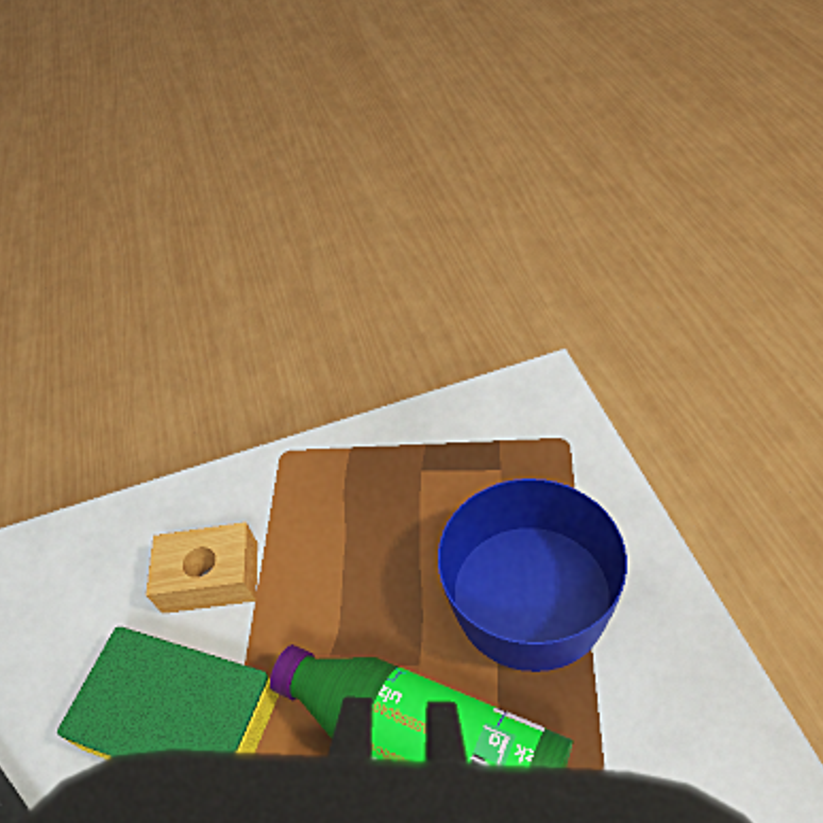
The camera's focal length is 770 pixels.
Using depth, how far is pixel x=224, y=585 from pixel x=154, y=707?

3.4 inches

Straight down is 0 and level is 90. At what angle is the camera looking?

40 degrees

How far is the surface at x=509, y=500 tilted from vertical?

5 degrees

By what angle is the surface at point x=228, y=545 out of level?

0 degrees

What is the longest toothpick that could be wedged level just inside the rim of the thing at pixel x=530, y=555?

4.2 inches

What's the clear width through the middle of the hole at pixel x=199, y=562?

0.9 inches

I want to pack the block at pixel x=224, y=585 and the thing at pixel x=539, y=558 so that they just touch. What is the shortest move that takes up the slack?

5.2 inches

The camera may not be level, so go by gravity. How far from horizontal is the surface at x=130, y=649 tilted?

0 degrees

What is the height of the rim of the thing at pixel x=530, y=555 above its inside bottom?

2.0 inches

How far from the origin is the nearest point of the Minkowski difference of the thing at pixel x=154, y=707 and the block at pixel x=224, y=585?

1.0 inches

